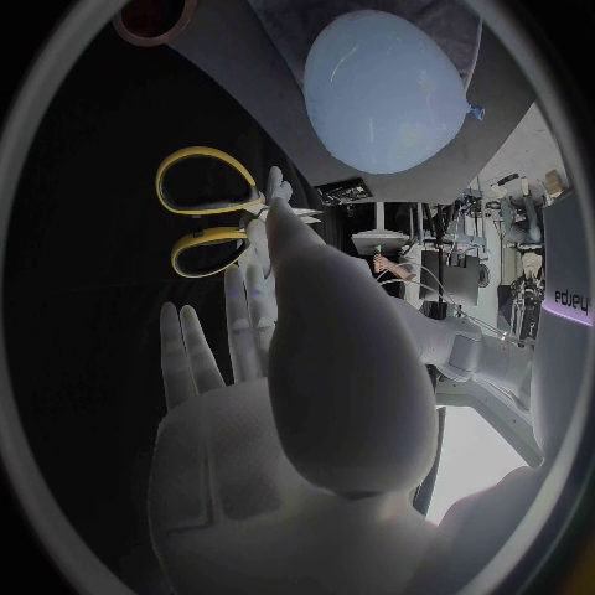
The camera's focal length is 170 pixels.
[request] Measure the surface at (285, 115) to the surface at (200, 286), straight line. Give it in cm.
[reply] Roughly 51.6 centimetres in a straight line.
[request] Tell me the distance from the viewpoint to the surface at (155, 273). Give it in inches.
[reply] It's 15.7 inches away.
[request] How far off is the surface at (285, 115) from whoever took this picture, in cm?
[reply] 27.7 centimetres or so.
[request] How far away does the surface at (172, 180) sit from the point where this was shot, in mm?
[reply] Looks like 398 millimetres.
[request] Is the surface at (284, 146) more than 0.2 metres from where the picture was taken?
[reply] Yes.
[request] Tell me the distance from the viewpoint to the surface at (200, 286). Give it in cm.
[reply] I'd say 56.0 centimetres.
